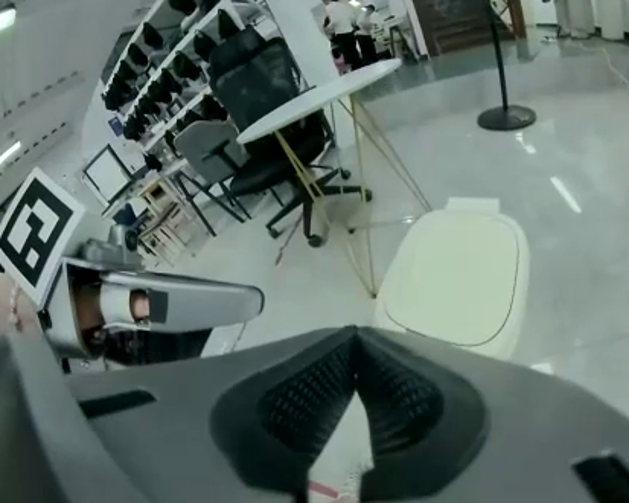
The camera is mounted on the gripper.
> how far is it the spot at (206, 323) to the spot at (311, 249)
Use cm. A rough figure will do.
107 cm
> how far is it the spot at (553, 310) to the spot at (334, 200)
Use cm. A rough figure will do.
122 cm
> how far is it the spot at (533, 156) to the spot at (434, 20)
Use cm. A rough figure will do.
306 cm
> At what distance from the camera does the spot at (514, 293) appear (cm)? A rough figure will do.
Close to 24 cm.
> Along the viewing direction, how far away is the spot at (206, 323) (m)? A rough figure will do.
Close to 0.15 m.
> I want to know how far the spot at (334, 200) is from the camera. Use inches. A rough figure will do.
Estimated at 55 in.
